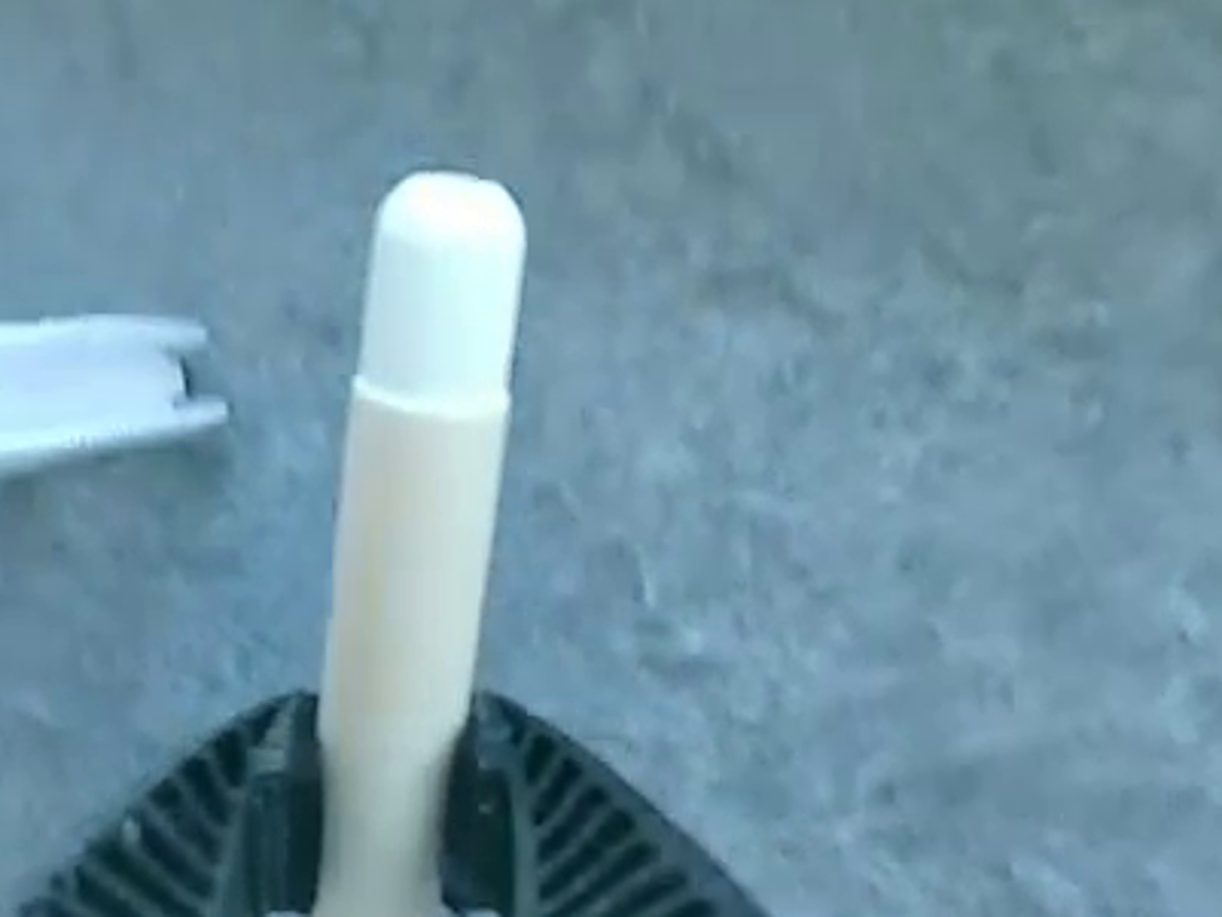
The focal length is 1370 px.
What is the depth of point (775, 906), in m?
0.200
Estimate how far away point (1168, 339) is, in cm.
21.8
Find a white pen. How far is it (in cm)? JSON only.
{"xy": [422, 443], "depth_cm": 10.8}
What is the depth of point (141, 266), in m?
0.289
